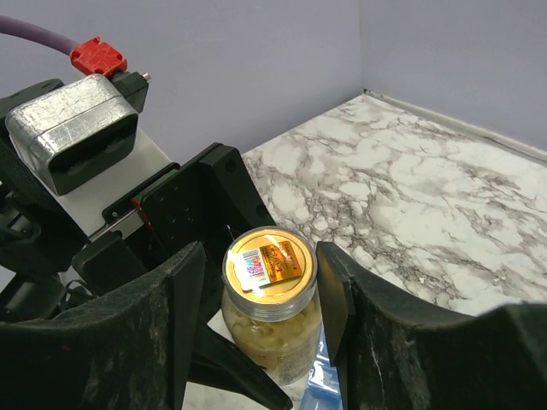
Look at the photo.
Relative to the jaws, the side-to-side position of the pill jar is 0.5cm to the right.
